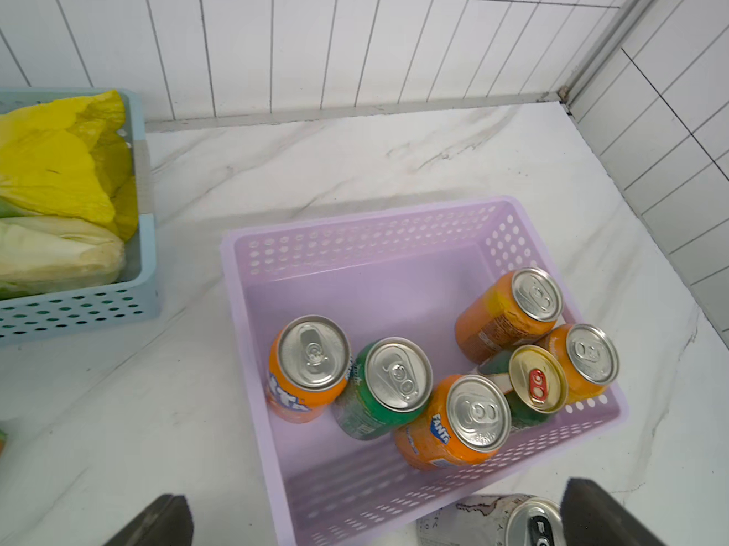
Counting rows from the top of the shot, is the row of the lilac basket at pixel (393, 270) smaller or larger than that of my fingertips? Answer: The row number is smaller for the lilac basket at pixel (393, 270).
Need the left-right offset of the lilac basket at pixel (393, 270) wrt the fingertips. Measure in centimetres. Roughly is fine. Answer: Maybe 5 centimetres to the right.
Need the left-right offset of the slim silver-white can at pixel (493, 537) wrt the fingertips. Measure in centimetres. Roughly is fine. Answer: Maybe 8 centimetres to the right.
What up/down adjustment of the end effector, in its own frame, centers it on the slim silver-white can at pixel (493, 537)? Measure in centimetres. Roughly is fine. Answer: You'd move 14 centimetres down.
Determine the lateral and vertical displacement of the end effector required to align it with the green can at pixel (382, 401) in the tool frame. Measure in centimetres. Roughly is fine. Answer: The sideways and vertical offset from the gripper's axis to the green can at pixel (382, 401) is 2 centimetres to the right and 9 centimetres down.
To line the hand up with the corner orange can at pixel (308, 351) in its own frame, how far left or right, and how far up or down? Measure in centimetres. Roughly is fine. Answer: Move 3 centimetres to the left and 7 centimetres down.
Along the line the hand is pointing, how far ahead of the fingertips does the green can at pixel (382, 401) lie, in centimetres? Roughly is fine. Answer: Something like 14 centimetres.
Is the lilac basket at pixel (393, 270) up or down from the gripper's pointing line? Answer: In gripper coordinates, the vertical direction toward the lilac basket at pixel (393, 270) is down.
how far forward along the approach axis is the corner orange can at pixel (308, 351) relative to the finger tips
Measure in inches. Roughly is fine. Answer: 6 inches from the fingertips.
